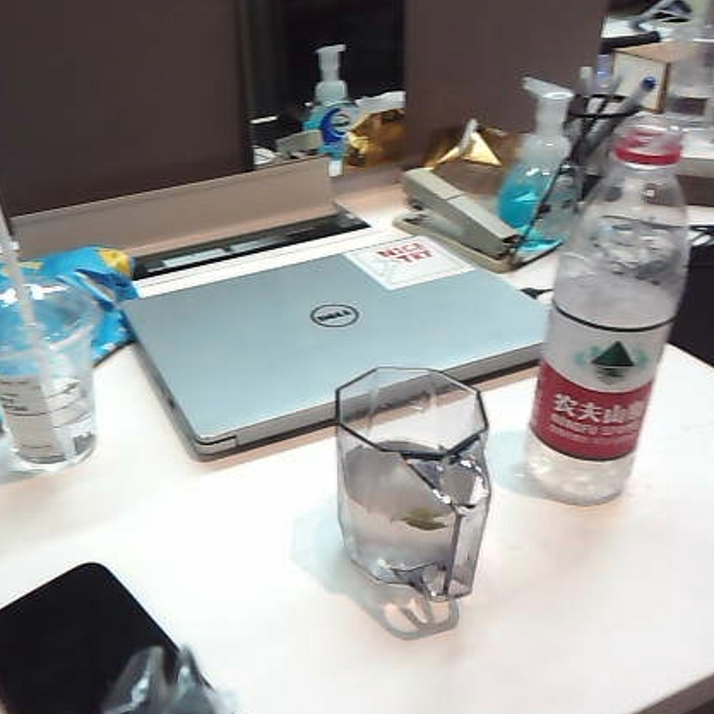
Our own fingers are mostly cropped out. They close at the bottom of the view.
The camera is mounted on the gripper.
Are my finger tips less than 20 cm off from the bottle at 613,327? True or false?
false
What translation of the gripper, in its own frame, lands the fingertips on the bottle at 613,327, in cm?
right by 20.6, down by 10.4, forward by 31.5
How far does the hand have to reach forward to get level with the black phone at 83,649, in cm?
21.5
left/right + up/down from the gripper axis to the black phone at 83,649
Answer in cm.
left by 7.4, down by 24.0
